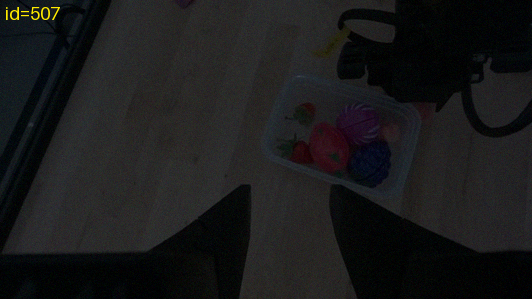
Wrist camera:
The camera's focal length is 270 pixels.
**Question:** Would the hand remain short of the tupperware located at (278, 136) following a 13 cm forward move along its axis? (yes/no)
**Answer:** yes

